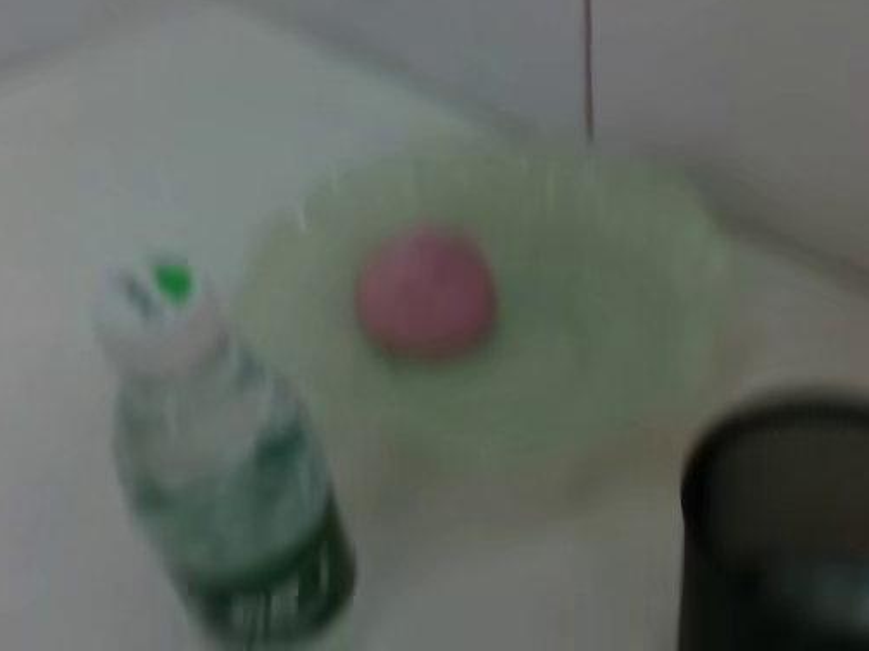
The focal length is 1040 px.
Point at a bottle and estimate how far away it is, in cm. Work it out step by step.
Position in the image: (221, 512)
Edges: (124, 490), (310, 420)
Span in pixels = √((310 − 124)² + (490 − 420)²) = 199 px
Actual span ≈ 5.7 cm
Distance from the camera = focal length × actual span / span in pixels = 1040 × 5.7 / 199 = 29.8 cm
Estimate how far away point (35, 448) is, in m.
0.479
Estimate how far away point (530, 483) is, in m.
0.429
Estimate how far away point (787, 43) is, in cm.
44.0
